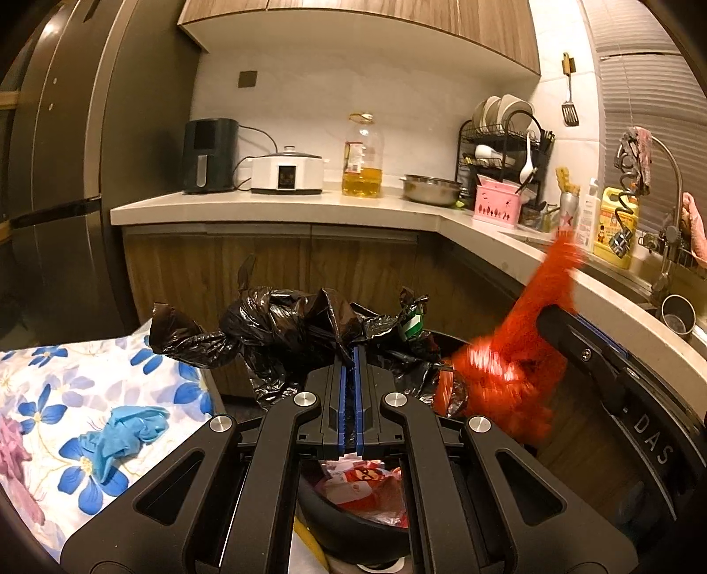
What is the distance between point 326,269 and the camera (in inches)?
28.58

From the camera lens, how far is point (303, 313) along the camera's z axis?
0.408 feet

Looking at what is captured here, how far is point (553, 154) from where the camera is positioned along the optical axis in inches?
30.39

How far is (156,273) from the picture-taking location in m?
0.663

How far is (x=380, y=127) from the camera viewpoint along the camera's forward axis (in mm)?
1083

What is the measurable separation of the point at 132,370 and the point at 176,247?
1.572 ft

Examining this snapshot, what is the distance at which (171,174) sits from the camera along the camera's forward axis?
88.4cm

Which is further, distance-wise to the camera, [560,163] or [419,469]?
[560,163]

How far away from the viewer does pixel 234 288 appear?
2.339 feet

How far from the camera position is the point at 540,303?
4.46 inches

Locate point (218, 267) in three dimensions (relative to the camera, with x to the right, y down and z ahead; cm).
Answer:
(-36.7, -3.7, 68.4)

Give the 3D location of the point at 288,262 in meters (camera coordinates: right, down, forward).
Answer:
(-0.164, -0.049, 0.706)

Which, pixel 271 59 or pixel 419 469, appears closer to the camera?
pixel 419 469

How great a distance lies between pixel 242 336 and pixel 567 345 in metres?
0.153

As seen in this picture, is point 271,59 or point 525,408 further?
point 271,59

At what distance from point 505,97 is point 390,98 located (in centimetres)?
52.7

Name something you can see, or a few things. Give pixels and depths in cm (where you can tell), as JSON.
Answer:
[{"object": "flowered cloth", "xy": [53, 379]}, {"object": "black bin liner", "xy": [283, 326], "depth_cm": 11.9}]

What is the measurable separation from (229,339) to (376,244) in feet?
2.026
